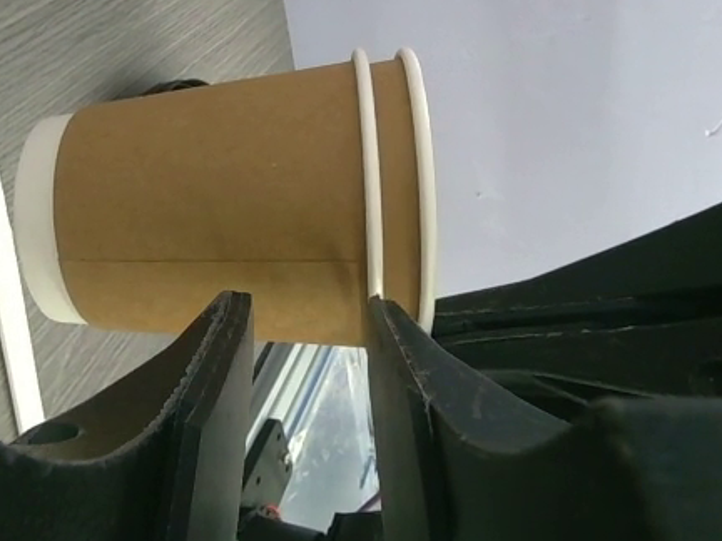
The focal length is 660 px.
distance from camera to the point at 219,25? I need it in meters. Approximately 0.382 m.
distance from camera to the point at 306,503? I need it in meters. Approximately 0.615 m.
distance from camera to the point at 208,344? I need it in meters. Approximately 0.110 m.
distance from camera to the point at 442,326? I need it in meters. Approximately 0.170 m.
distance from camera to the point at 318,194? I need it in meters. Approximately 0.151 m.
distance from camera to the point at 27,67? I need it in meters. Approximately 0.246 m.
